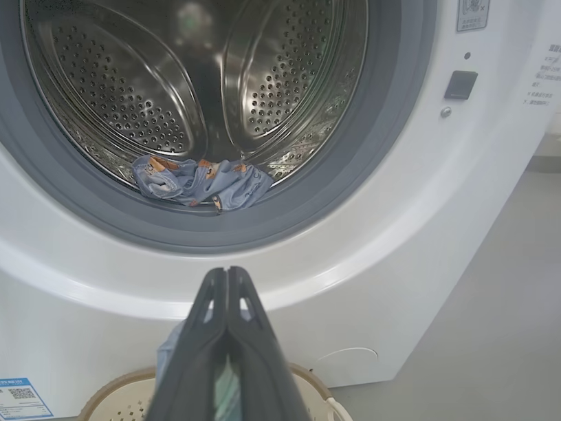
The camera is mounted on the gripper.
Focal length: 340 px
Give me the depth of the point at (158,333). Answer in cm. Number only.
33.1

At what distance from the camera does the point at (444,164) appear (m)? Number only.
0.308

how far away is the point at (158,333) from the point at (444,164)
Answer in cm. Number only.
31.3

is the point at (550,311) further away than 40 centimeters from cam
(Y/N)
Y

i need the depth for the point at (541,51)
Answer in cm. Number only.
25.6

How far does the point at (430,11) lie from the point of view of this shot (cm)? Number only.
23.6

